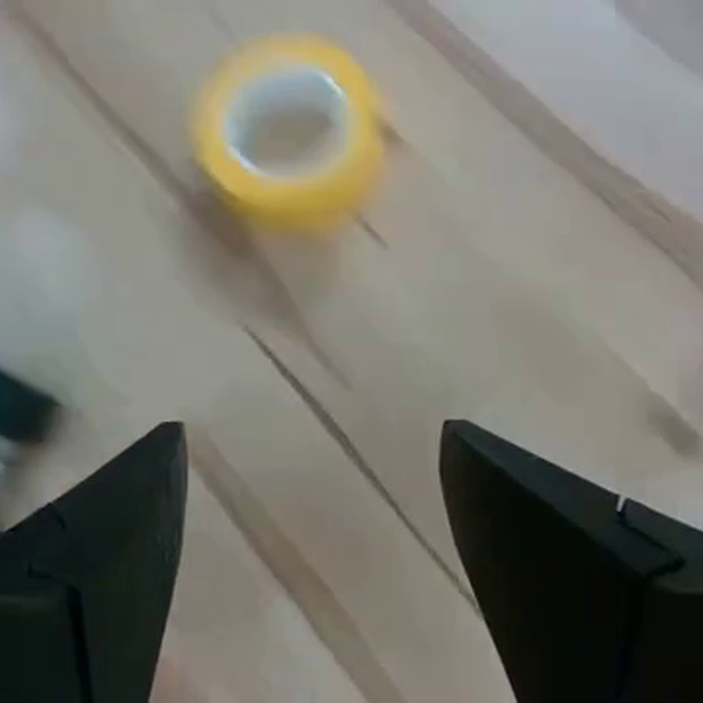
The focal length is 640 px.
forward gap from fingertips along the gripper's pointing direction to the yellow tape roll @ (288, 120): 15.8 centimetres
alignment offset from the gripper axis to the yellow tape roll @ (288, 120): 0.5 centimetres to the left / 5.4 centimetres up
